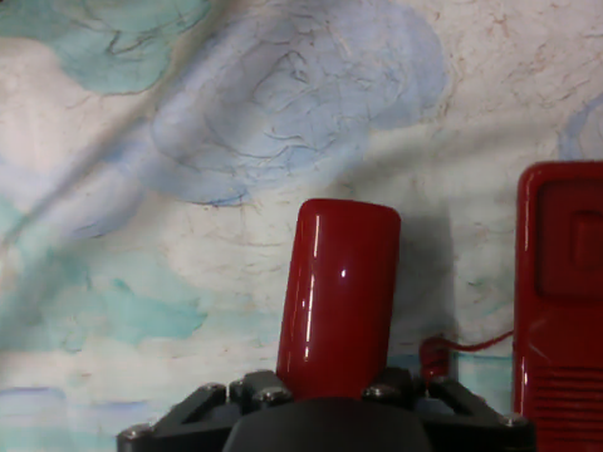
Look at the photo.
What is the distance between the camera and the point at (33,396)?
12.5 inches
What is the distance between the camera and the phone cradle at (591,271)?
9.2 inches
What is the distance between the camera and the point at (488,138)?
11.1 inches
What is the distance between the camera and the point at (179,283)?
12.0 inches
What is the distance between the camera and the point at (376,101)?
11.3 inches
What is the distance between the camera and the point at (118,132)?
11.6 inches
